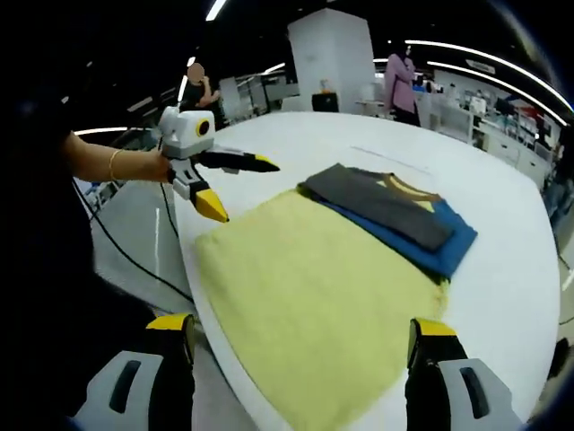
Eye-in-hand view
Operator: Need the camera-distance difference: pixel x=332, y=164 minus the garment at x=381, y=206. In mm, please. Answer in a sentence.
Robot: The camera's distance to pixel x=332, y=164 is greater than its distance to the garment at x=381, y=206 by 178 mm.
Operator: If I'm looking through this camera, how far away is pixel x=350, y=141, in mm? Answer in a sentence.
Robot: The estimated depth of pixel x=350, y=141 from the camera is 631 mm.
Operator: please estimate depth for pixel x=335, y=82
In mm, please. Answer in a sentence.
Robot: The camera is separated from pixel x=335, y=82 by 2159 mm.
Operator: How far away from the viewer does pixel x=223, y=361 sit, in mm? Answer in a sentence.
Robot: The scene depth at pixel x=223, y=361 is 166 mm.
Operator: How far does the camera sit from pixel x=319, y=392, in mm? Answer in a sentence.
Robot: The camera is separated from pixel x=319, y=392 by 131 mm.
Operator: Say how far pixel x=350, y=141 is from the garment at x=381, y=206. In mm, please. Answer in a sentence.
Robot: Between pixel x=350, y=141 and the garment at x=381, y=206, the distance is 435 mm.
